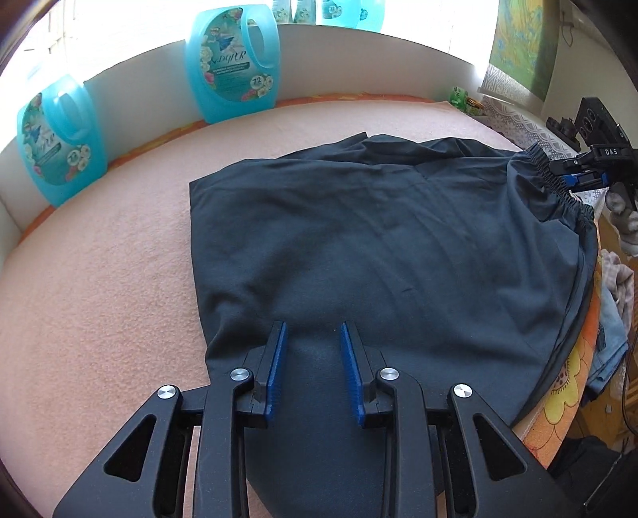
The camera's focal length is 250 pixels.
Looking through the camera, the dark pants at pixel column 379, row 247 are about sixteen centimetres away.
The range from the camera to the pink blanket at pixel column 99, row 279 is fourteen centimetres.
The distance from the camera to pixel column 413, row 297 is fourteen centimetres.
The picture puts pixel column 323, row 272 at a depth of fifteen centimetres.
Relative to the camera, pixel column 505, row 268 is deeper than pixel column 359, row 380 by seven centimetres.
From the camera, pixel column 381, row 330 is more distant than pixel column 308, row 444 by four centimetres.
